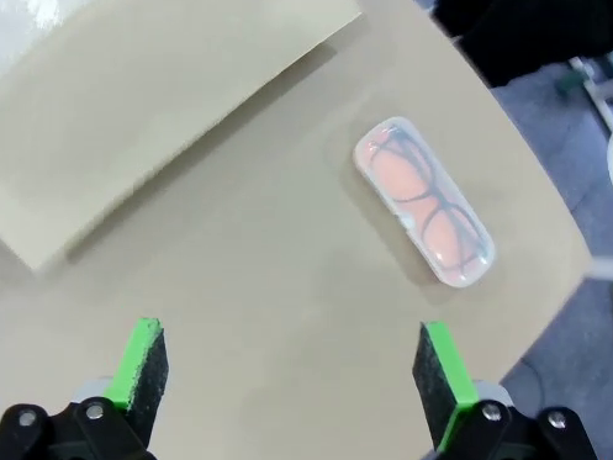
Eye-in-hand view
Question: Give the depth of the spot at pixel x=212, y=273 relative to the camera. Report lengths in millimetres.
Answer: It's roughly 356mm from the lens.

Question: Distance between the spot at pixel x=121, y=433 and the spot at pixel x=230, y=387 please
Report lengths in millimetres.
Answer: It's about 291mm.

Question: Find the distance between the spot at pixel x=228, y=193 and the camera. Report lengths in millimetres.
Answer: About 359mm.

